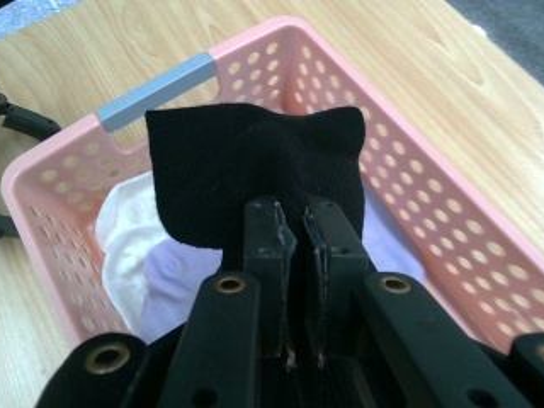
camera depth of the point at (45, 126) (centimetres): 28
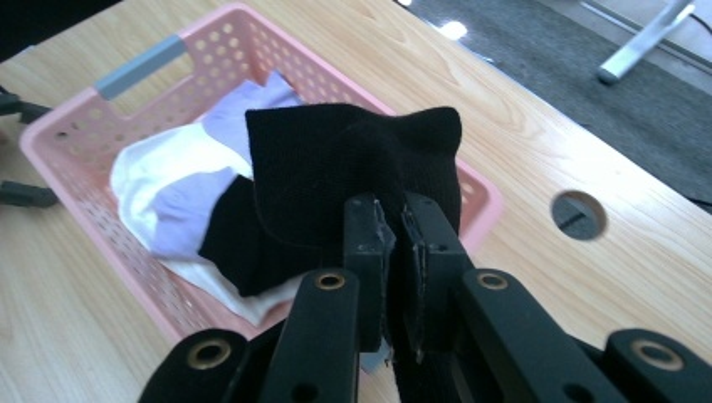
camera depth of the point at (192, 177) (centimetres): 33
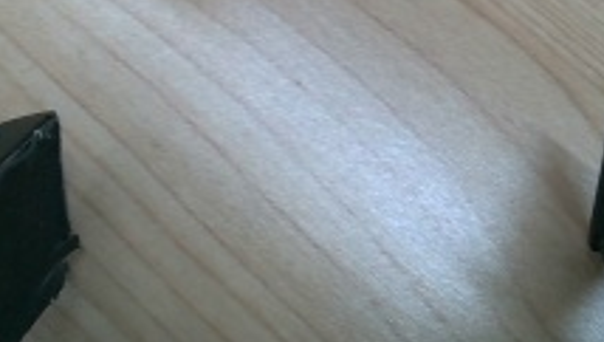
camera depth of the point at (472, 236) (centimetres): 10
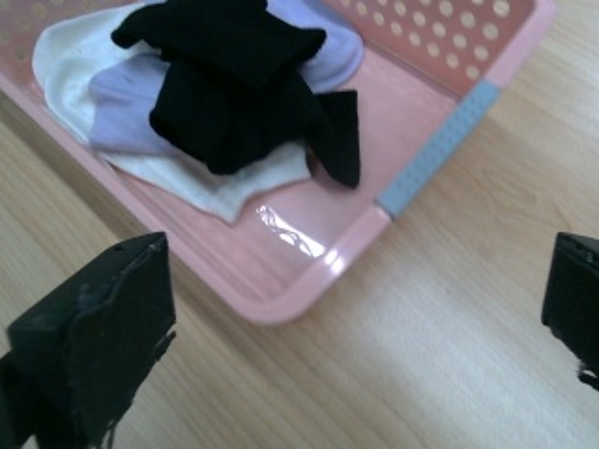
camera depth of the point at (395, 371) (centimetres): 21
